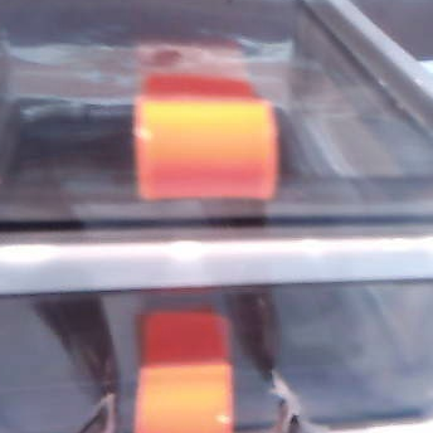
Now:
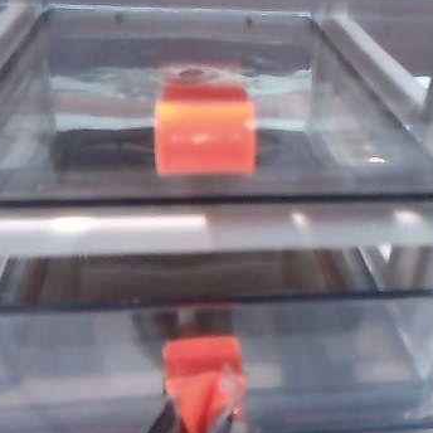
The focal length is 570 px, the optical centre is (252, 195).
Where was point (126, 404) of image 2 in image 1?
hidden
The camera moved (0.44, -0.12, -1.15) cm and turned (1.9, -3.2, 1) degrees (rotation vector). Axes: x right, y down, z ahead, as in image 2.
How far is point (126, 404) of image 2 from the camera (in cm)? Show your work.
In image 1: hidden, so can't triangulate
Depth: about 12.5 cm
